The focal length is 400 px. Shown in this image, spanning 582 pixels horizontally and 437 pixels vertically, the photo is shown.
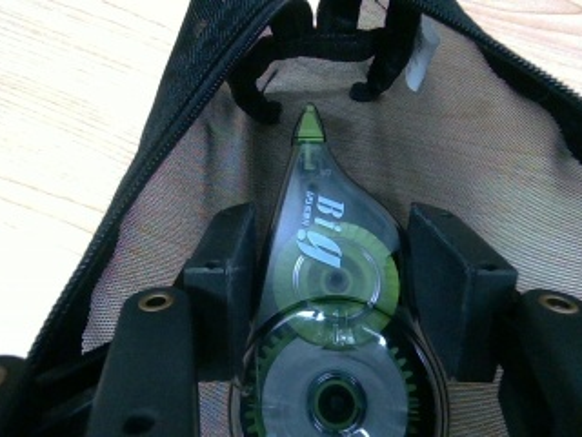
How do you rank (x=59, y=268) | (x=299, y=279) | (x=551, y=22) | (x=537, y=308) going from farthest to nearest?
(x=551, y=22) > (x=59, y=268) > (x=299, y=279) > (x=537, y=308)

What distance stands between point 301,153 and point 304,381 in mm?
56

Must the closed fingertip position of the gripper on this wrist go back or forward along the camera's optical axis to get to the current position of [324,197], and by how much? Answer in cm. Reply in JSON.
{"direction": "back", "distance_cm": 1.7}

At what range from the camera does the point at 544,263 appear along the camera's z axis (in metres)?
0.137

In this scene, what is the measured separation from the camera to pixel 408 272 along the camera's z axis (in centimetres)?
9.3

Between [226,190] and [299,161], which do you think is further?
[226,190]

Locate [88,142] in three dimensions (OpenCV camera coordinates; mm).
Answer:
(-84, -31, 163)

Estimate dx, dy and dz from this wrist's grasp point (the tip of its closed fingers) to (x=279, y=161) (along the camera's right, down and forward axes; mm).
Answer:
(-14, -29, 42)

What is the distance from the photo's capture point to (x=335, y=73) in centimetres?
16.6

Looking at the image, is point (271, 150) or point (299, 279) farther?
point (271, 150)

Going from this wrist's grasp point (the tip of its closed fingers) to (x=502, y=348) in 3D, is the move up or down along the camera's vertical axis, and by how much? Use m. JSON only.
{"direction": "down", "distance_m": 0.017}

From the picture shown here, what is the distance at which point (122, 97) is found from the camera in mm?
169

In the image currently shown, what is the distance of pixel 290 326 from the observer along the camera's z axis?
0.084 m

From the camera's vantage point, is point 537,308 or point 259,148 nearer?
point 537,308

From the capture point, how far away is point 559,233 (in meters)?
0.139

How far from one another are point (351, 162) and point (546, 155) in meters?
0.074

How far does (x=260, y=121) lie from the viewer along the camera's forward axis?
15.8 cm

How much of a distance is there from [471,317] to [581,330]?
1.7 centimetres

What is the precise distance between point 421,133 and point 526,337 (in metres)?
0.107

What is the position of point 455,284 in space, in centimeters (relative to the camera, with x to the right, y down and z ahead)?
(3.2, 1.3, 7.6)

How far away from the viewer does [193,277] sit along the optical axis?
7.2 centimetres

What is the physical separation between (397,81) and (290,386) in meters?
0.131

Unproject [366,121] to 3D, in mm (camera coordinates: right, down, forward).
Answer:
(30, -39, 158)

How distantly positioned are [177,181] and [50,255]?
5.5 cm

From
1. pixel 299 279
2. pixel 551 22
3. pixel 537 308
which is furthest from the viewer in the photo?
pixel 551 22

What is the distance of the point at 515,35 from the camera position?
0.167 metres

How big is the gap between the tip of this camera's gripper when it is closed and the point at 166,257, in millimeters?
65
